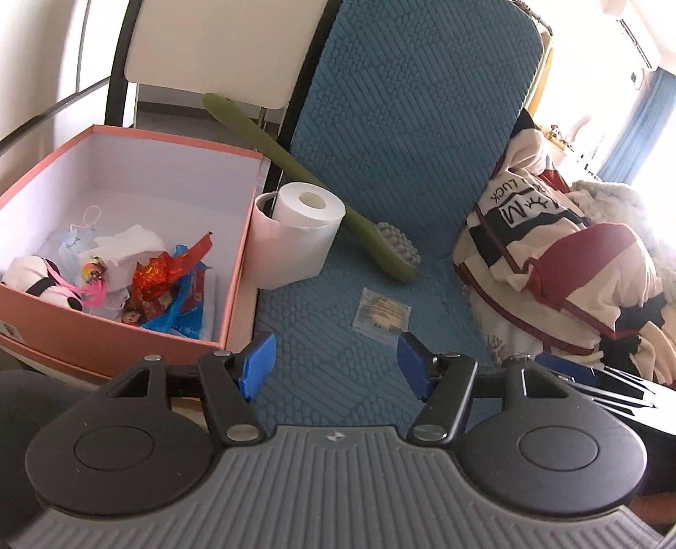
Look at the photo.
[INFO] the green long-handled brush located at (380, 245) vs the salmon-pink box located at (237, 270) depth delta: 23 cm
[INFO] the toilet paper roll located at (296, 232) depth estimate: 36 cm
[INFO] depth reading for the blue textured seat cushion located at (402, 127): 46 cm
[INFO] the small flat packet located at (382, 317) or point (131, 303) farther away: the small flat packet located at (382, 317)
[INFO] range the salmon-pink box located at (237, 270) to the blue textured seat cushion located at (402, 127): 35 cm
[INFO] the crumpled cream garment located at (558, 262)-point (246, 444) closer to camera: point (246, 444)
[INFO] point (211, 107) depth value: 40 cm
[INFO] point (364, 382)/point (393, 274) farther from lens: point (393, 274)
